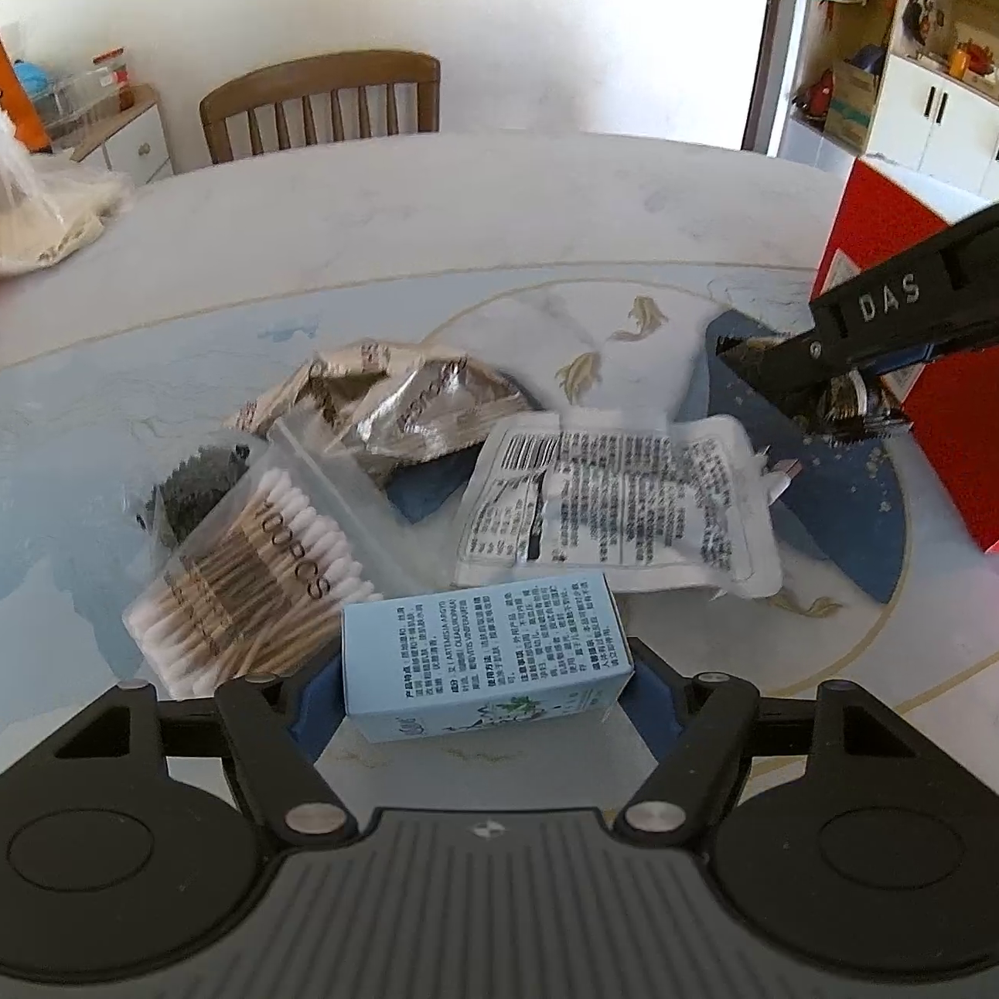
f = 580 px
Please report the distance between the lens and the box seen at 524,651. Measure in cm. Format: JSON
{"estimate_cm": 12.3}

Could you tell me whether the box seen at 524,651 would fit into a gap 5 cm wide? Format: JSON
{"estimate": true}

